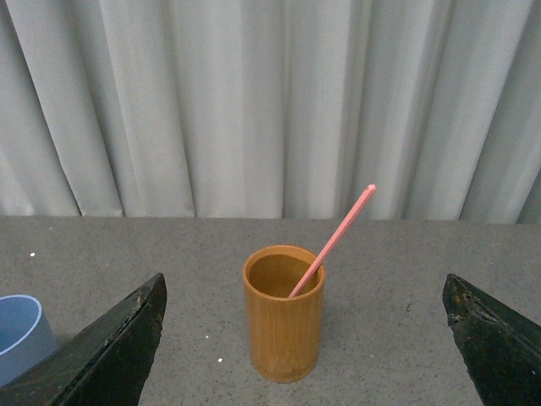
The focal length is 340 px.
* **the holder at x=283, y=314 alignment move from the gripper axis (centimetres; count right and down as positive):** 0.3, 17.2
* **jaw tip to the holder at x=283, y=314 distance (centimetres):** 22.4
